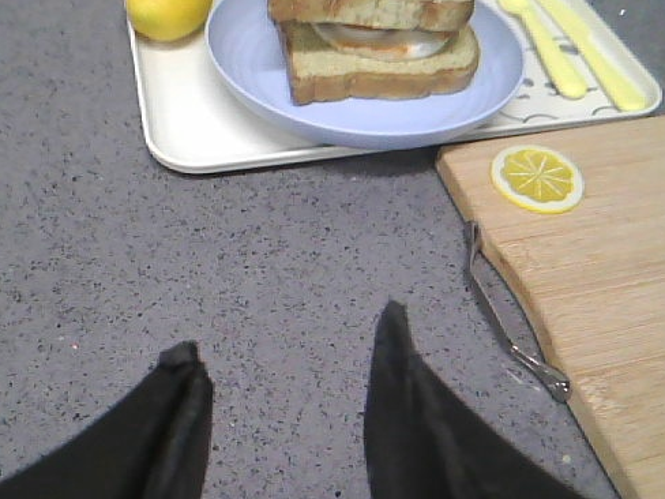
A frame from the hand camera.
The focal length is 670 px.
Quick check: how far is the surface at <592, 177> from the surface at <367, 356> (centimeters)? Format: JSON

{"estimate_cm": 20.1}

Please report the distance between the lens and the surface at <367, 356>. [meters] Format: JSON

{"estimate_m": 0.357}

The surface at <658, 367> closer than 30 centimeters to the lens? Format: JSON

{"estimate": false}

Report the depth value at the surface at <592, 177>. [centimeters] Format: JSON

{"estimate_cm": 44.3}

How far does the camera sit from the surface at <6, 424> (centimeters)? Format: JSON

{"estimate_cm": 31.0}

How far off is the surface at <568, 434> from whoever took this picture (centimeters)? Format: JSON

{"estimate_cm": 34.0}

